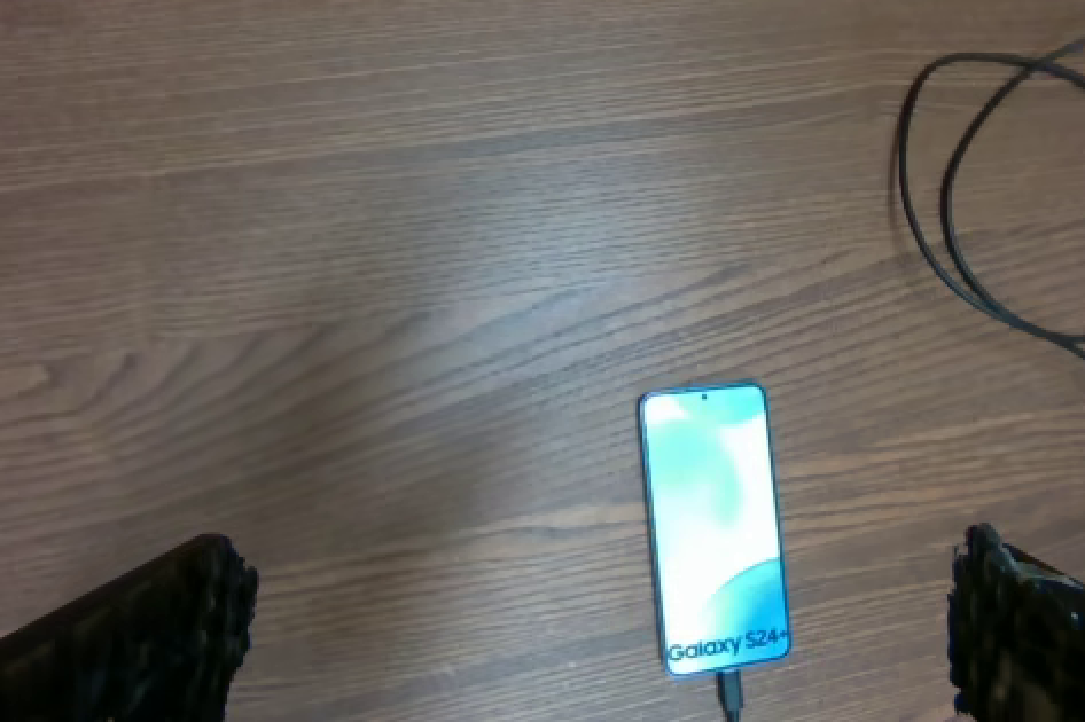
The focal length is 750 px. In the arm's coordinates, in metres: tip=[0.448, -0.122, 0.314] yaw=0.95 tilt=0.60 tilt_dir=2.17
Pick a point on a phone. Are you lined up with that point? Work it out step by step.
Phone: at (705, 422)
Spot straight below the gripper: (468, 433)
Gap right in the image ≈ 0.131 m
Gap up in the image ≈ 0.006 m
Image right, in the arm's axes = (cos(yaw), sin(yaw)) = (cos(0.95), sin(0.95)) = (0.582, 0.813)
Image up, in the arm's axes = (-sin(yaw), cos(yaw)) = (-0.813, 0.582)
Move = gap right × image right + gap up × image up = 0.131 × (0.582, 0.813) + 0.006 × (-0.813, 0.582) = (0.071, 0.110) m
New position = tip + move = (0.448, -0.122) + (0.071, 0.110) = (0.519, -0.012) m
Distance to move = √(0.071² + 0.110²) = 0.131 m
Lined up (within 0.02 m)? 0.131 ≥ 0.02, so no
